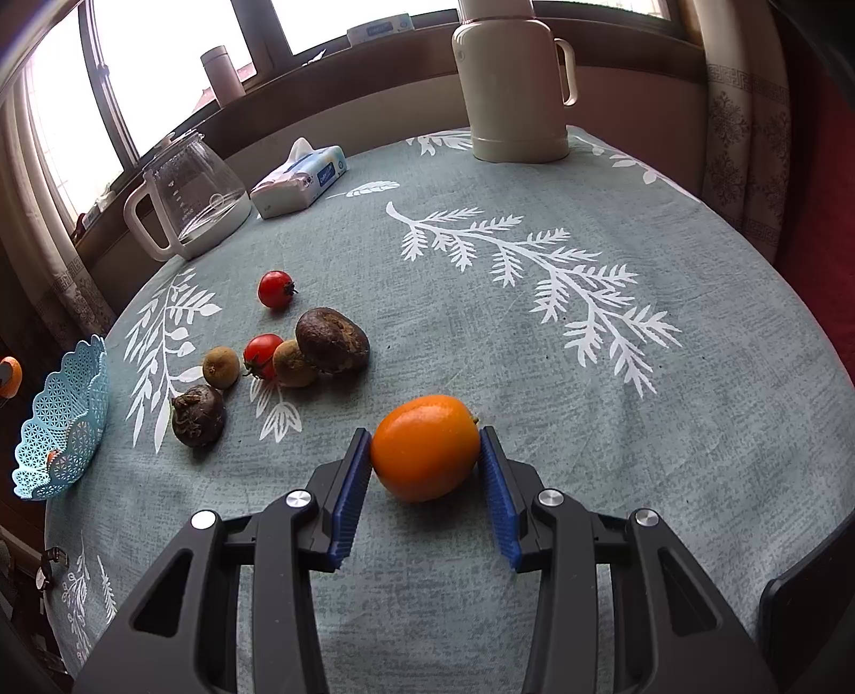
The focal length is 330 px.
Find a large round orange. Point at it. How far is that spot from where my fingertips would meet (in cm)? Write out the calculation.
Where the fingertips would meet: pixel (427, 443), depth ≈ 12.9 cm
Large round orange: pixel (426, 447), depth ≈ 10.4 cm
Ahead = object depth - fingertip depth = 10.4 - 12.9 = -2.5 cm
Right of the fingertips ≈ -0.1 cm
Down from the fingertips ≈ -0.6 cm
Distance = √(ahead² + right² + down²) = √((-2.5)² + (-0.1)² + (-0.6)²) = 2.6 cm
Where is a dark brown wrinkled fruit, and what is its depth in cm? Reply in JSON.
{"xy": [331, 340], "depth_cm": 15.2}
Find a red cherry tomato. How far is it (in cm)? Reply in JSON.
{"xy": [259, 350], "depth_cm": 17.4}
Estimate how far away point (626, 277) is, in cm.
16.8
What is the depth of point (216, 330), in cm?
24.3
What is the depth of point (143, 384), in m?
0.229
